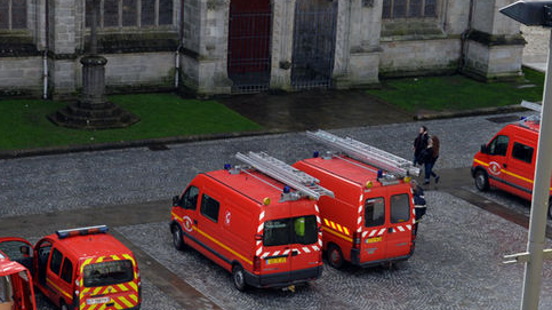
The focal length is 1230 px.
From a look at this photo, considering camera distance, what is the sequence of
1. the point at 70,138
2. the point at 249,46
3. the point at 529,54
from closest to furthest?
1. the point at 70,138
2. the point at 249,46
3. the point at 529,54

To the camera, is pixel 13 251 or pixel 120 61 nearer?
pixel 13 251

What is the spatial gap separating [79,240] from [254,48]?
2151 centimetres

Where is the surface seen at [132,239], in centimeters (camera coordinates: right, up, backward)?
(-349, -205, -2987)

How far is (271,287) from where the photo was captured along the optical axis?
26970mm

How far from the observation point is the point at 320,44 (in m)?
46.1

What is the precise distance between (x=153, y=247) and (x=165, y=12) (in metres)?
16.4

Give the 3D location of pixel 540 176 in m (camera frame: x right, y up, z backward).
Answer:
(2.48, -0.21, -11.61)

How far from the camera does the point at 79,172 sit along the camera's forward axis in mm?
34822

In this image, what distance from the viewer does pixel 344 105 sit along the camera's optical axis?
1705 inches

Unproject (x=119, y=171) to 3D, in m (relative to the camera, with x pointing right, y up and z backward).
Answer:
(-4.45, -0.46, -35.11)

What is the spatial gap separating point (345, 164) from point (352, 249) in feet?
8.90

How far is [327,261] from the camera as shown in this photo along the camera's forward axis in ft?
96.2

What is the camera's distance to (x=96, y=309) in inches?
965

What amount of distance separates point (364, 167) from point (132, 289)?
296 inches

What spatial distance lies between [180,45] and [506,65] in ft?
42.5

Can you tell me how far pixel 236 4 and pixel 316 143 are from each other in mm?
9210

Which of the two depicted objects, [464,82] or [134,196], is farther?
[464,82]

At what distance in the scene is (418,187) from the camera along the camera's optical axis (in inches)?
1230

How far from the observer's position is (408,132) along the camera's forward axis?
40.4 meters

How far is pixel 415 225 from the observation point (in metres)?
29.4

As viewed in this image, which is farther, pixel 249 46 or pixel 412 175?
pixel 249 46

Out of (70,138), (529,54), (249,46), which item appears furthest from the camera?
(529,54)
